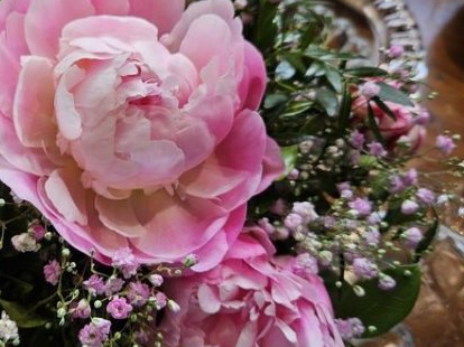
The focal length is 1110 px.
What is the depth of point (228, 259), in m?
0.37
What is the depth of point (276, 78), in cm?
43.4
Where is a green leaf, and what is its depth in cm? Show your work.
Position in the image: (379, 300)
Edges: (335, 312), (419, 287)
Span in the image = sqrt((419 - 335)^2 + (312 - 287)^2) = 88 px
Real span ≈ 3.3 cm
Depth = focal length * real span / span in the image = 1110 * 3.3 / 88 = 41.6 cm
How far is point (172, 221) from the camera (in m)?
0.38
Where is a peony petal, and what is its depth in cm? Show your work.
Position in the image: (35, 103)
Edges: (35, 56), (36, 147)
Span in the image = sqrt((36 - 35)^2 + (147 - 56)^2) = 91 px
Real span ≈ 3.1 cm
Depth = focal length * real span / span in the image = 1110 * 3.1 / 91 = 37.8 cm
